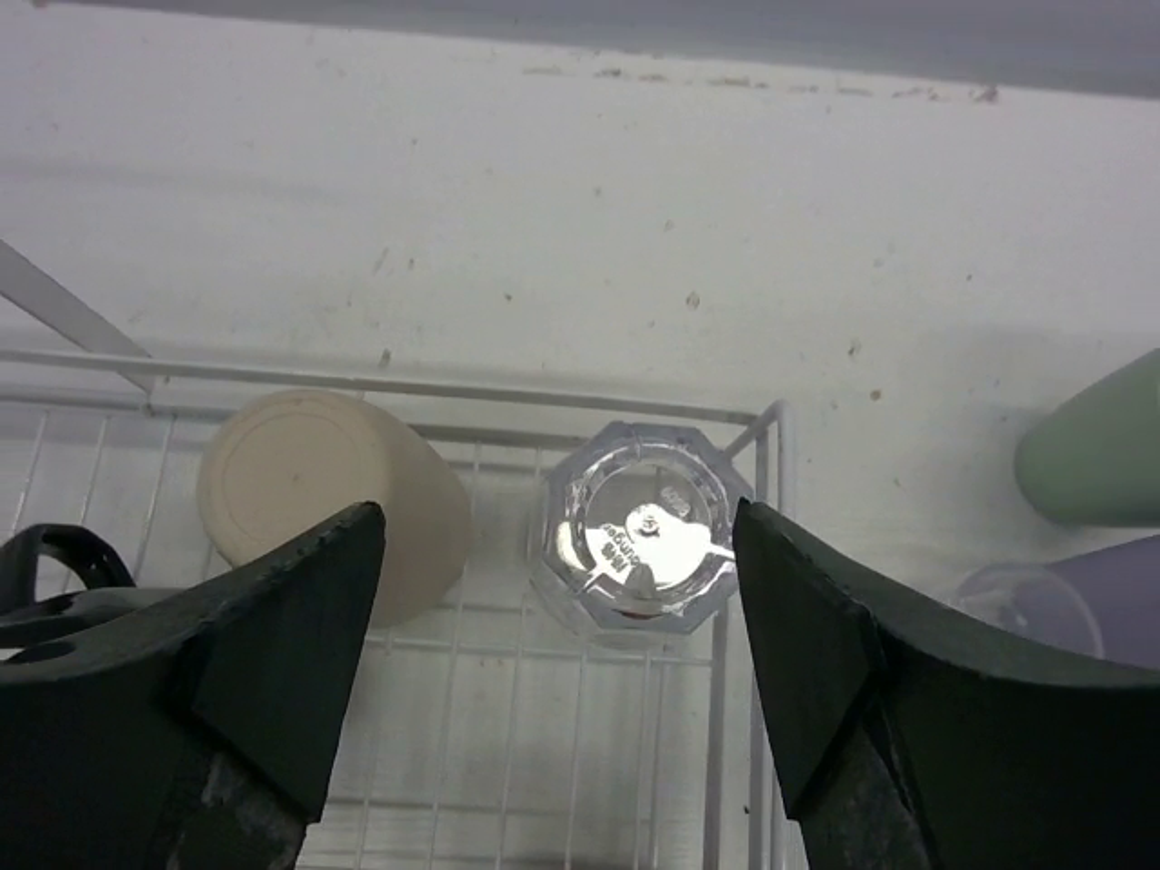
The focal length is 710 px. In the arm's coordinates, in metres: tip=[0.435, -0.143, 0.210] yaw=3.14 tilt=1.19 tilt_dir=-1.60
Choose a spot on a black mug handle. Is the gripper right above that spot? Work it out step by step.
Black mug handle: pixel (82, 551)
Where the gripper would land: (546, 602)
Error right in the picture ≈ -0.157 m
Error up in the picture ≈ 0.018 m
Picture right, in the arm's axes = (cos(yaw), sin(yaw)) = (cos(3.14), sin(3.14)) = (-1.000, 0.002)
Picture up, in the arm's axes = (-sin(yaw), cos(yaw)) = (-0.002, -1.000)
Move = error right * picture right + error up * picture up = -0.157 * (-1.000, 0.002) + 0.018 * (-0.002, -1.000) = (0.157, -0.018) m
New position = tip + move = (0.435, -0.143) + (0.157, -0.018) = (0.592, -0.161) m
Length of the move = sqrt(0.157^2 + (-0.018)^2) = 0.158 m
Lined up (within 0.02 m)? 0.158 >= 0.02, so no
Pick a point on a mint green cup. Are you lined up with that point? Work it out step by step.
Mint green cup: pixel (1090, 461)
Where the gripper would land: (546, 602)
Error right in the picture ≈ 0.237 m
Error up in the picture ≈ 0.067 m
Picture right, in the arm's axes = (cos(yaw), sin(yaw)) = (cos(3.14), sin(3.14)) = (-1.000, 0.002)
Picture up, in the arm's axes = (-sin(yaw), cos(yaw)) = (-0.002, -1.000)
Move = error right * picture right + error up * picture up = 0.237 * (-1.000, 0.002) + 0.067 * (-0.002, -1.000) = (-0.237, -0.067) m
New position = tip + move = (0.435, -0.143) + (-0.237, -0.067) = (0.198, -0.210) m
Length of the move = sqrt((-0.237)^2 + (-0.067)^2) = 0.246 m
Lined up (within 0.02 m)? 0.246 >= 0.02, so no
